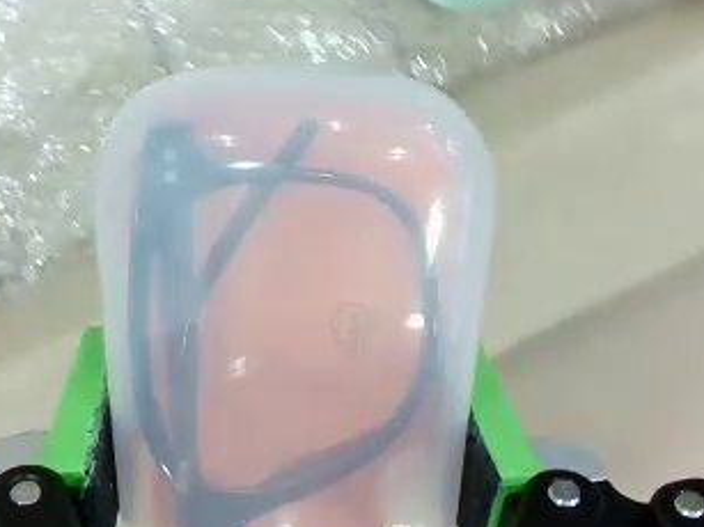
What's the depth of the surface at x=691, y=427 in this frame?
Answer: around 45.1 centimeters
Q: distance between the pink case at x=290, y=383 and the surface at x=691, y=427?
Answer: around 39.7 centimeters
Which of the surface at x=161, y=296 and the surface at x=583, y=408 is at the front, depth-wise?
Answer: the surface at x=161, y=296
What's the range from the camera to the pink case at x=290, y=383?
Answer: around 12.2 centimeters
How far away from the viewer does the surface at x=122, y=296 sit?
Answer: around 12.0 centimeters
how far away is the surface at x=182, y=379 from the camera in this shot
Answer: around 12.1 centimeters
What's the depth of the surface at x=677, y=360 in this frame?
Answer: around 43.3 centimeters
